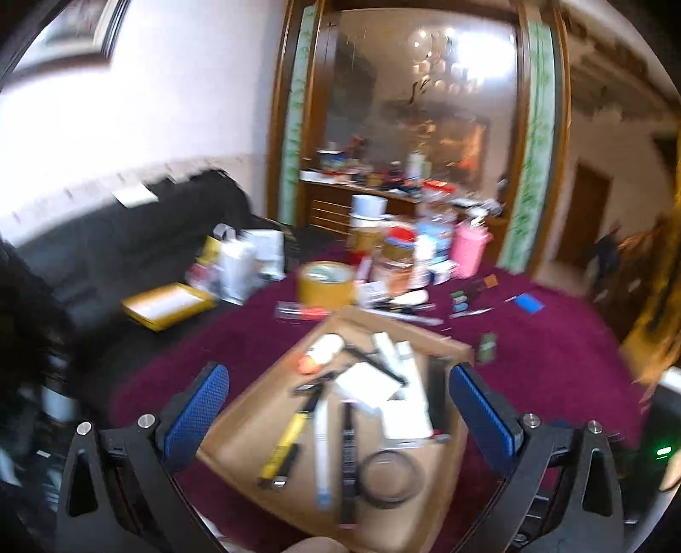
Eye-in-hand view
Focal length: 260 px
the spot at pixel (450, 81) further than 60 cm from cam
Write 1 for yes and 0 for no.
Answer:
1
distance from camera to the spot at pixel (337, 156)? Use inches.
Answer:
I'd say 52.0 in.
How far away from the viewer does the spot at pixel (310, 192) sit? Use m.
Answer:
About 1.521 m.
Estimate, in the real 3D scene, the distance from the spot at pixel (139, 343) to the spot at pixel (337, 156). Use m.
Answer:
It's about 1.299 m.
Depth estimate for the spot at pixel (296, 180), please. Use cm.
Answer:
Maybe 152.8 cm.
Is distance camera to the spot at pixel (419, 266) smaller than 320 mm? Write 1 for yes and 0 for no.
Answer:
0
